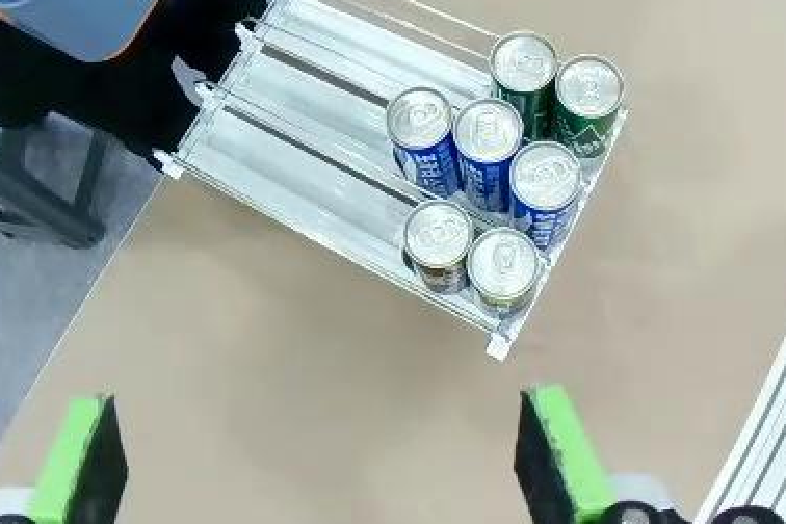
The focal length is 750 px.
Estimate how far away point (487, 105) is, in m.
0.541
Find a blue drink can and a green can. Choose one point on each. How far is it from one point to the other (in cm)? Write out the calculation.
Blue drink can: at (487, 129), depth: about 53.5 cm
Green can: at (589, 88), depth: about 52.7 cm
Gap across the image: about 8.3 cm
Depth gap = 53.5 - 52.7 = 0.8 cm
Straight-line distance = sqrt(gap across the image^2 + depth gap^2) = sqrt(8.3^2 + 0.8^2) = 8.3 cm
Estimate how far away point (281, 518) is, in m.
0.611
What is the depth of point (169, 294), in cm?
70.4
